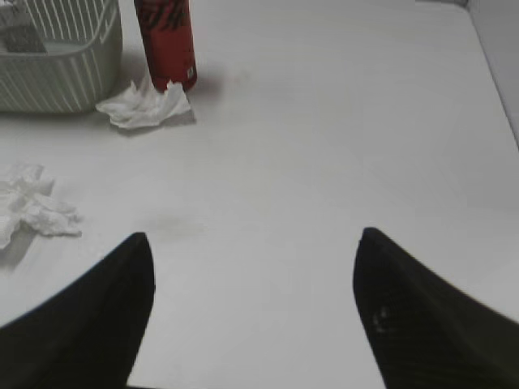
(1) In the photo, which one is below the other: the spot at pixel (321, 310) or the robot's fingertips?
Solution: the spot at pixel (321, 310)
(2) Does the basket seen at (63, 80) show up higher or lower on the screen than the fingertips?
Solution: higher
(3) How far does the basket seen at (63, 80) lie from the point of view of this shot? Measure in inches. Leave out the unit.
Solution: 16.0
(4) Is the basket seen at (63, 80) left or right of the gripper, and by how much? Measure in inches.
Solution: left 7.5
